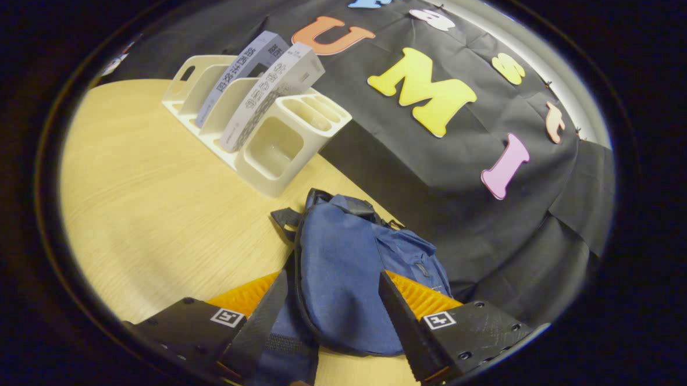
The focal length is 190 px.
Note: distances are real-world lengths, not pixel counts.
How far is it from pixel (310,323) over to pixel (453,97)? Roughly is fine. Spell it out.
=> Eighty-four centimetres.
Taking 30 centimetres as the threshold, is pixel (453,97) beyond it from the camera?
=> Yep.
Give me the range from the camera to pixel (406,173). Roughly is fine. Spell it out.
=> Sixty-six centimetres.
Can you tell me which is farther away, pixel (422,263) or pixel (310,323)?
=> Pixel (422,263).
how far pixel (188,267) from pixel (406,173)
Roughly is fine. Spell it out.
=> Sixty-eight centimetres.
